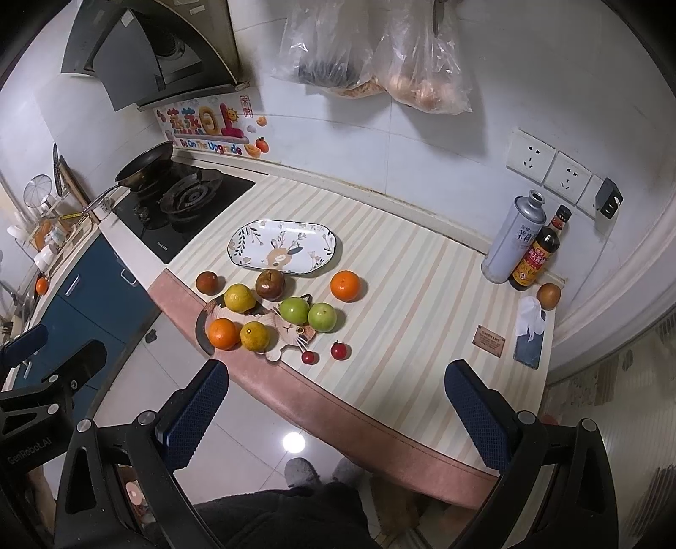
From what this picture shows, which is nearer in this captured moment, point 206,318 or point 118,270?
point 206,318

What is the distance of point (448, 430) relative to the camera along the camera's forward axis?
0.393m

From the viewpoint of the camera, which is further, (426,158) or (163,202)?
(163,202)

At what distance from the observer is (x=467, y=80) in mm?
271

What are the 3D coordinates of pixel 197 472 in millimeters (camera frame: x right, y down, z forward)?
(-708, 949, 945)

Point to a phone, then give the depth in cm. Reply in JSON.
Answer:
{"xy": [529, 348], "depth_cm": 44.5}

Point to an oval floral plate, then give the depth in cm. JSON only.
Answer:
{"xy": [282, 248], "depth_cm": 63.5}

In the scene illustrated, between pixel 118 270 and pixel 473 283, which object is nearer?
pixel 473 283

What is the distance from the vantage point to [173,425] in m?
0.067

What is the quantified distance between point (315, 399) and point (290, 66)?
62.5cm

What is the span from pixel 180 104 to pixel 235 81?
53.3cm

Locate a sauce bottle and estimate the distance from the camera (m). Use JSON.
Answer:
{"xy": [537, 255], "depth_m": 0.438}

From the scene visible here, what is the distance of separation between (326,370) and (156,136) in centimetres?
144.3

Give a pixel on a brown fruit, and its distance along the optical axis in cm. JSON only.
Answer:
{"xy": [548, 294], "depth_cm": 47.2}

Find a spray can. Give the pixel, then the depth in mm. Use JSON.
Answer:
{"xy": [511, 240], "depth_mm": 445}

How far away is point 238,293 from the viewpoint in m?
0.514

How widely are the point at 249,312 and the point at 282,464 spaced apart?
0.896 meters

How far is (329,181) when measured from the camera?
2.396 ft

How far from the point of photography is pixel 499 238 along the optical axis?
0.479 meters

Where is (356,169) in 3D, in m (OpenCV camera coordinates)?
(0.055, -0.318, 0.653)

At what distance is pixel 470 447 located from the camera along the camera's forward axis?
0.368 m

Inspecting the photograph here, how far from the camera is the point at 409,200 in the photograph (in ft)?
2.099

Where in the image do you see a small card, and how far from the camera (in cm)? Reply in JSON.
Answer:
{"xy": [490, 336], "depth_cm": 48.4}
